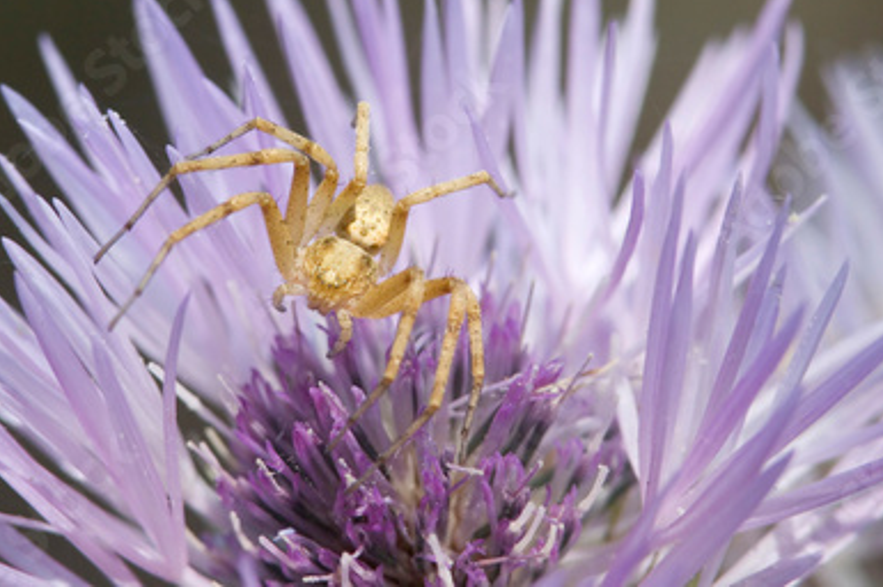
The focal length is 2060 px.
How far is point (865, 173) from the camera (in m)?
0.09
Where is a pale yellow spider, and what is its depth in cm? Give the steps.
Position in the image: (338, 255)
Opposite edges: (205, 150), (480, 365)
Span in pixels = sqrt((480 - 205)^2 + (365 - 150)^2) = 349 px
Actual span ≈ 1.2 cm
Depth = focal length * actual span / span in pixels = 2060 * 1.2 / 349 = 7.1 cm
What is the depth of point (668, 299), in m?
0.06
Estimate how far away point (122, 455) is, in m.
0.06
